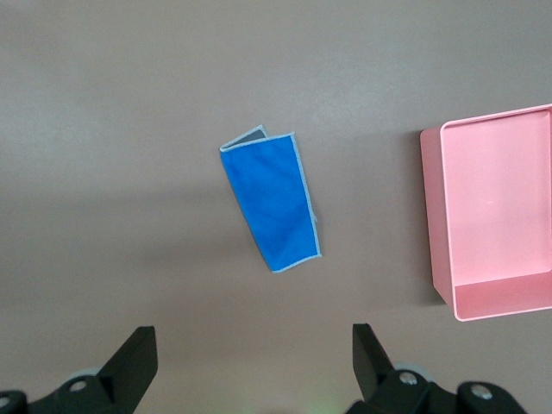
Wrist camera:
Question: In this image, is the blue cloth narrower than 5 cm?
(A) No (B) Yes
Answer: A

Question: Longest visible extent of the blue cloth?
(A) 25.5 cm (B) 6.1 cm (C) 12.5 cm (D) 3.0 cm
Answer: A

